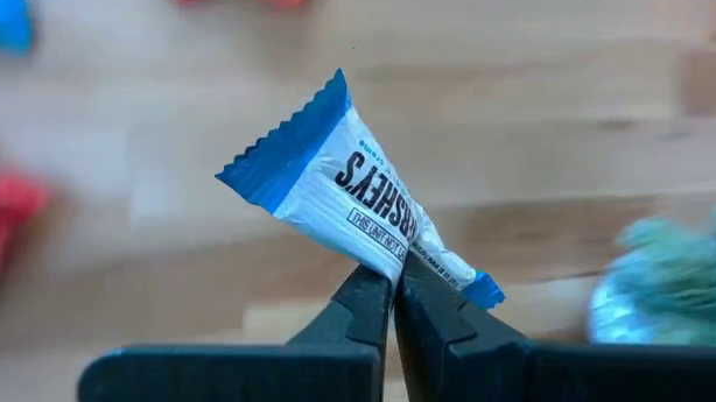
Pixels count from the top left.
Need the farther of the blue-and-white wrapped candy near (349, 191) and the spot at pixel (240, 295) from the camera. the spot at pixel (240, 295)
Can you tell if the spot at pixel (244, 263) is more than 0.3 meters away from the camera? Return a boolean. false
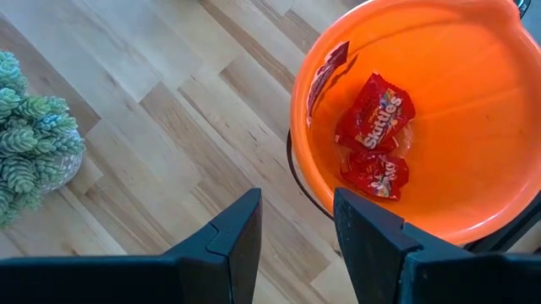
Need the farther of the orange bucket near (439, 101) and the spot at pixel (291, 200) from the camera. the spot at pixel (291, 200)
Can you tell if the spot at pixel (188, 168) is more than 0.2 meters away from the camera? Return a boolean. true
